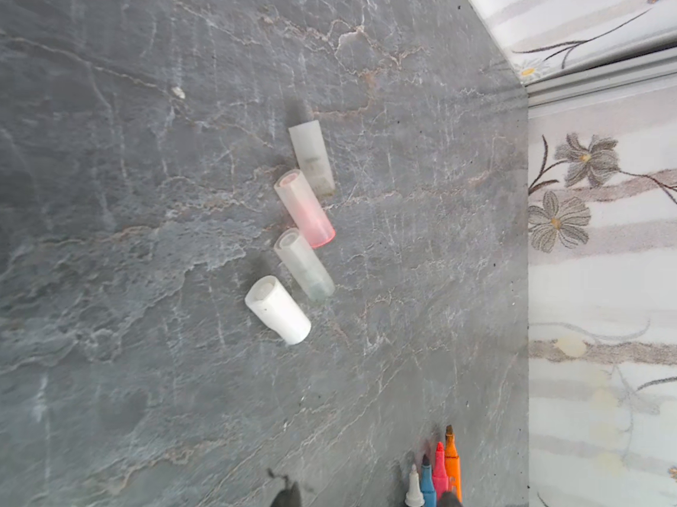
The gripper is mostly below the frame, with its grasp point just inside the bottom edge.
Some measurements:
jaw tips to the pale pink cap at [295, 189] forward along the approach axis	12 centimetres.
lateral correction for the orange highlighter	Right.
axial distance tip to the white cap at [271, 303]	9 centimetres.
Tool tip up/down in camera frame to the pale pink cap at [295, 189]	Up.
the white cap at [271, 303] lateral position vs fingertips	Left: 4 centimetres.
